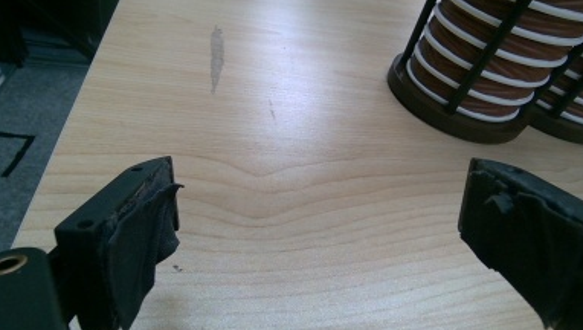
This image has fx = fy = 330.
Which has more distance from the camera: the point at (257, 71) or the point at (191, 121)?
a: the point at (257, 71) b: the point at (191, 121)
a

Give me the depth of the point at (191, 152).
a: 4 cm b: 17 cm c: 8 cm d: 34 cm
b

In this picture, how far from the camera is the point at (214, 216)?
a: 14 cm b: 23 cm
a

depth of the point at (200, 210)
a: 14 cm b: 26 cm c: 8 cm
a

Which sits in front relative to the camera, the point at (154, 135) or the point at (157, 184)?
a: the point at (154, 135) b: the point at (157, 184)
b

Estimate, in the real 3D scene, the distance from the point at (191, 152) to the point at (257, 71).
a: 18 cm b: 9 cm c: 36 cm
b

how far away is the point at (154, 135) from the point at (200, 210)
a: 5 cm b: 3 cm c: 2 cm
a

